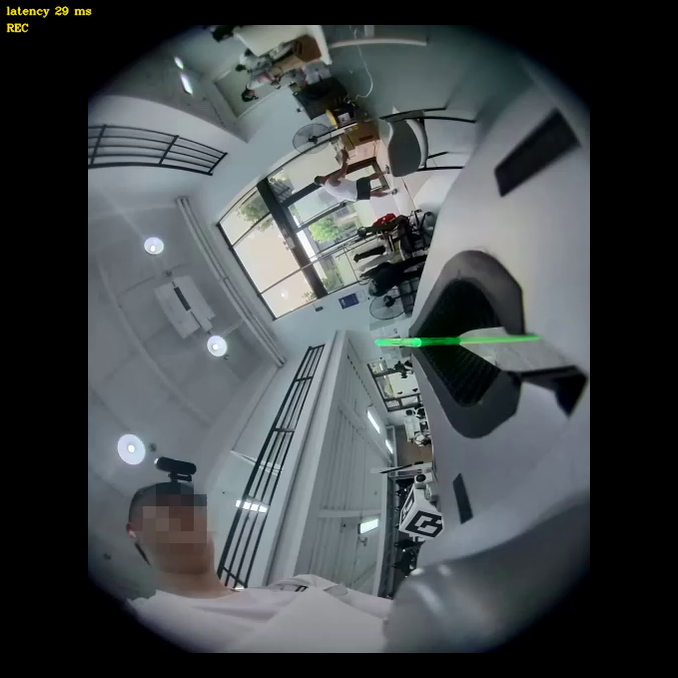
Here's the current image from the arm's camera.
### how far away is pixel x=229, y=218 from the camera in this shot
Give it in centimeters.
Approx. 302 cm

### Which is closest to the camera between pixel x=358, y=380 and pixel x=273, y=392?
Pixel x=273, y=392

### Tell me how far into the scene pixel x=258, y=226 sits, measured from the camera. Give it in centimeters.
Approx. 316 cm

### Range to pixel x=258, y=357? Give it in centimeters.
Approx. 505 cm

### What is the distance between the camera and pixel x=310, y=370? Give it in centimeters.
Approx. 373 cm

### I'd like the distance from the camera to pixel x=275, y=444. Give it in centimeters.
Approx. 223 cm

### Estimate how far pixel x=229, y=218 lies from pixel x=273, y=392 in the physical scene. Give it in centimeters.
Approx. 516 cm

